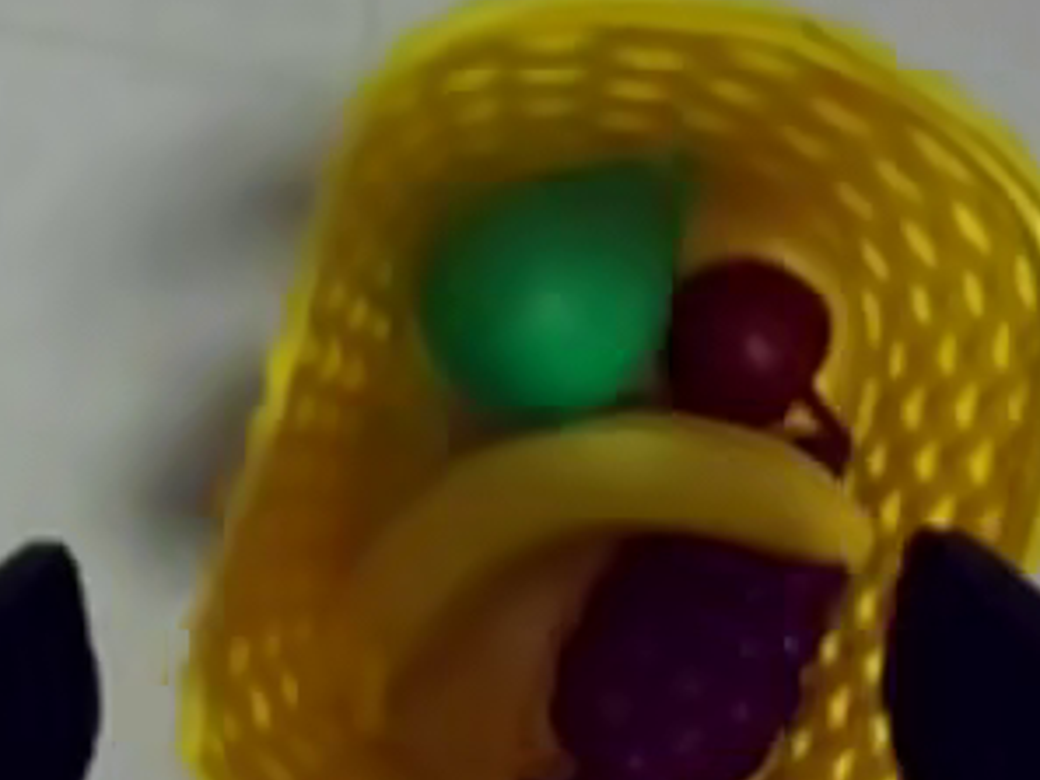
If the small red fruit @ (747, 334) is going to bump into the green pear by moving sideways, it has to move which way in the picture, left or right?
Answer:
Left.
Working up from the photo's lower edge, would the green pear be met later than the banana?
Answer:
Yes.
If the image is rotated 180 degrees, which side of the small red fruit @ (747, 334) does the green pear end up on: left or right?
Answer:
Right.
